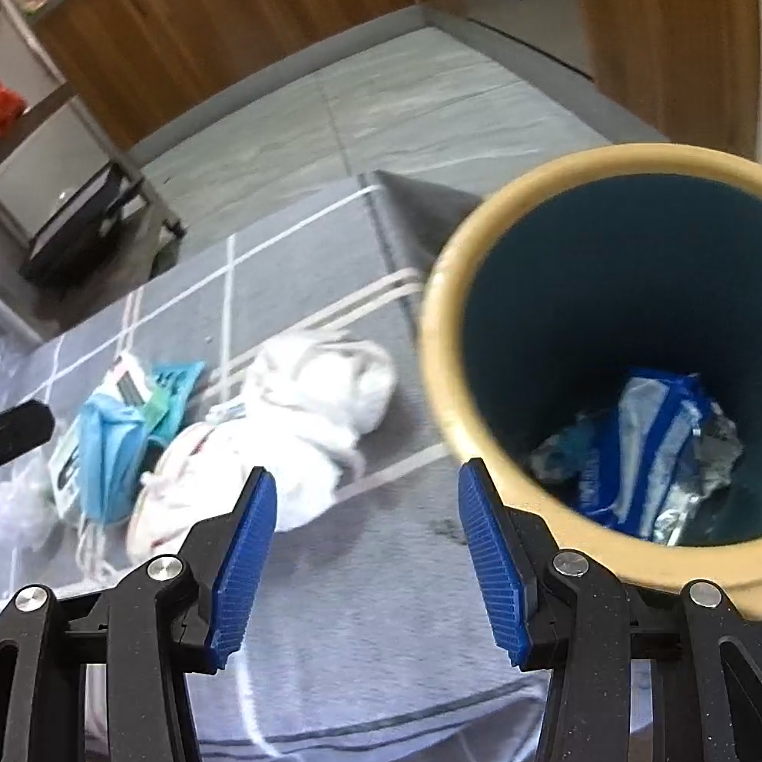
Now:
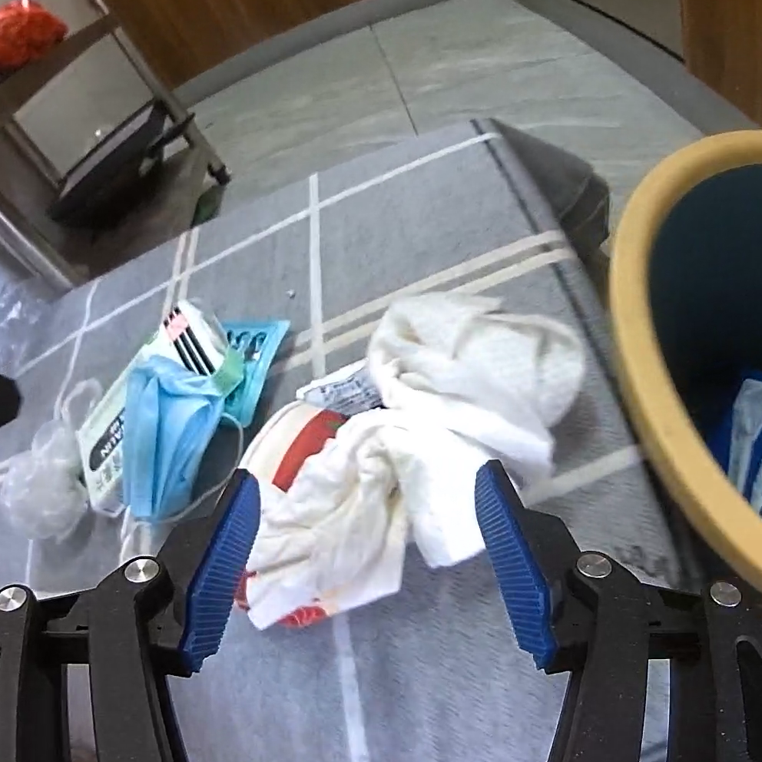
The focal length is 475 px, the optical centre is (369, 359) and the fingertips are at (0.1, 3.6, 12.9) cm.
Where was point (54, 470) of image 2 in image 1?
[30, 492]
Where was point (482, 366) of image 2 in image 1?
[313, 384]
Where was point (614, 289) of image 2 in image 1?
[424, 315]
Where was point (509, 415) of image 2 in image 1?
[331, 419]
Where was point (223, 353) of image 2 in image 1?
[151, 390]
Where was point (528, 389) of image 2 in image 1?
[344, 398]
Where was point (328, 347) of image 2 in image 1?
[232, 380]
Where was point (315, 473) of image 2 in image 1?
[192, 468]
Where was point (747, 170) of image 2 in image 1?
[588, 187]
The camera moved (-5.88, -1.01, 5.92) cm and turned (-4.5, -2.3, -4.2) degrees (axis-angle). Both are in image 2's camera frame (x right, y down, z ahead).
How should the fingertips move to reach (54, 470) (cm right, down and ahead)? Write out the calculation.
Match in image 1: (30, 492)
Lens distortion: too large to triangulate
Estimated depth: about 25.2 cm
Right of the camera: about -20.5 cm
Down from the camera: about 7.2 cm
Offset = (right, down, depth) - fingertips = (-20.5, 7.2, 25.2) - (0.1, 3.6, 12.9) = (-20.6, 3.6, 12.3) cm
Between the fingers? no
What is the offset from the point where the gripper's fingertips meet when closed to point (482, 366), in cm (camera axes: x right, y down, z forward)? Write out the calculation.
Match in image 1: (313, 384)
Lens distortion: small
With the camera's turn undone = (313, 384) rotated by (4.5, 2.3, 4.2) degrees = (332, 343)
Disparity in x = 332 - 482 = -150 px
Pixels from centre = 332 - 369 = -37 px
Depth = (focal length * move right - pixels from centre * move ahead) / disparity = (475 * (-5.88) - (-37) * 5.92) / (-150) = (-2793 - (-219.04)) / (-150) = -2573.96 / (-150) = 17.2 cm
Right of the camera = (x - centre x) * depth / focal length = (482 - 369) * 17.2 / 475 = 4.1 cm
Down from the camera = (y - centre y) * depth / focal length = (366 - 359) * 17.2 / 475 = 0.3 cm
Offset = (right, down, depth) - fingertips = (4.1, 0.3, 17.2) - (0.1, 3.6, 12.9) = (4.0, -3.3, 4.3) cm
Between the fingers? no
